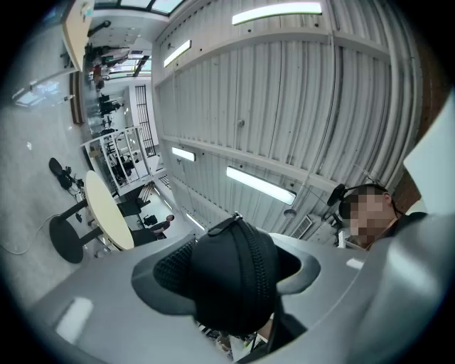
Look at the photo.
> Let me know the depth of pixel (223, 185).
2.62 meters.
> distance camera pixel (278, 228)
2.06 meters.
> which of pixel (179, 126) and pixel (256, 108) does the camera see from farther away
Pixel (179, 126).
